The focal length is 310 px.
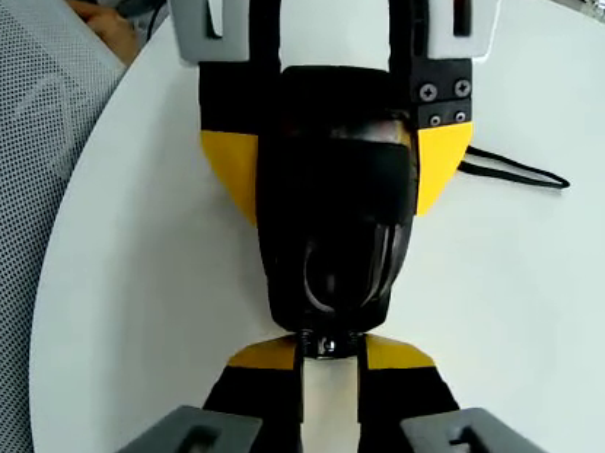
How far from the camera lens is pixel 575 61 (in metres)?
0.21

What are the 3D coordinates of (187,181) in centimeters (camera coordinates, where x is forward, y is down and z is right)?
(16.9, -2.5, -6.7)

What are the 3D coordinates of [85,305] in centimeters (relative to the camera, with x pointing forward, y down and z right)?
(13.9, 4.8, -12.3)

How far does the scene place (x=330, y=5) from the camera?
0.842 feet

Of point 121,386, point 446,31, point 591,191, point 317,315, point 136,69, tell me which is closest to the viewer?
point 446,31

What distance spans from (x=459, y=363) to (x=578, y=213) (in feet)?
0.42

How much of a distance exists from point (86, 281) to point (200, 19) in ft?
0.50

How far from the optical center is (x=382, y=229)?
0.07 m

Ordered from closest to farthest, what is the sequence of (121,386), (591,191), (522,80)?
(121,386), (591,191), (522,80)

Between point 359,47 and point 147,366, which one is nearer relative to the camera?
point 147,366

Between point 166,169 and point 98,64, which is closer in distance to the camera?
point 166,169

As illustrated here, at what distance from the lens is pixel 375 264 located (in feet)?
0.26

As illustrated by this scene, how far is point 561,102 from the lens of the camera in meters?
0.18

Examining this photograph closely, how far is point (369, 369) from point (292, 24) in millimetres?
280

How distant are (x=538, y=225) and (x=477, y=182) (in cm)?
4.6

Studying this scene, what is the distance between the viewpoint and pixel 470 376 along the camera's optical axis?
11.2cm

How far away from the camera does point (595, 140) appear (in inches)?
6.40

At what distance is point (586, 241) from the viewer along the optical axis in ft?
0.43

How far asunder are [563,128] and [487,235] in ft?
0.45

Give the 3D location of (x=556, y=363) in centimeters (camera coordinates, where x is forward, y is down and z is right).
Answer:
(10.6, 7.6, 12.5)

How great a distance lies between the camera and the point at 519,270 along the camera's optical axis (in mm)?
130

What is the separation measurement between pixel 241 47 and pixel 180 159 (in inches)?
4.62

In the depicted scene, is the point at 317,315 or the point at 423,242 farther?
the point at 423,242
